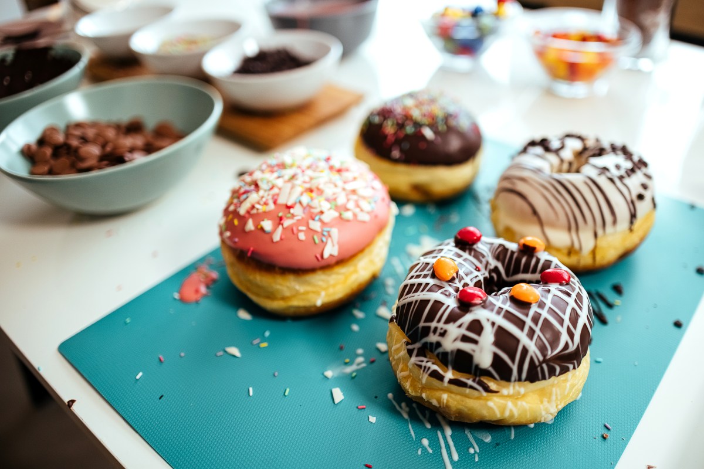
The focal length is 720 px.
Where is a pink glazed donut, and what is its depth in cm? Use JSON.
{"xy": [305, 231], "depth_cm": 41.1}
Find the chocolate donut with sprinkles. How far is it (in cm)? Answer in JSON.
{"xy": [490, 331], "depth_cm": 35.3}
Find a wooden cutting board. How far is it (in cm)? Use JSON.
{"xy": [247, 121], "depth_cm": 58.6}
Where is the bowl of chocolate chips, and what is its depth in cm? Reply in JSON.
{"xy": [273, 69], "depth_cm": 58.7}
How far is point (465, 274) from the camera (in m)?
0.384
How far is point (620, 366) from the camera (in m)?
0.395
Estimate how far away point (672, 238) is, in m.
0.467
